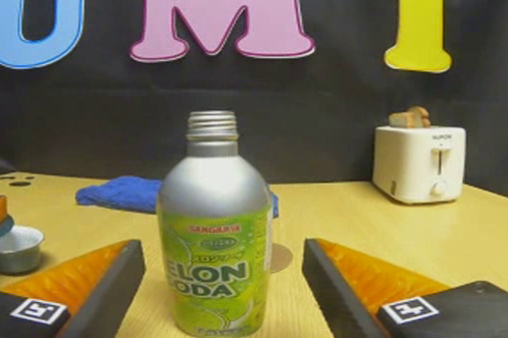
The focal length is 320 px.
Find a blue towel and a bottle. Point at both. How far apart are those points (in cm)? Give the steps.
Blue towel: pixel (125, 194), depth ≈ 53.6 cm
Bottle: pixel (215, 207), depth ≈ 16.0 cm
Difference across the image ≈ 19.0 cm
Depth difference = 53.6 − 16.0 = 37.6 cm
Straight-line distance = √(difference across the image² + depth difference²) = √(19.0² + 37.6²) = 42.1 cm
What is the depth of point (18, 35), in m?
0.59
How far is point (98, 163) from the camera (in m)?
0.69
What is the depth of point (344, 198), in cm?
55.8
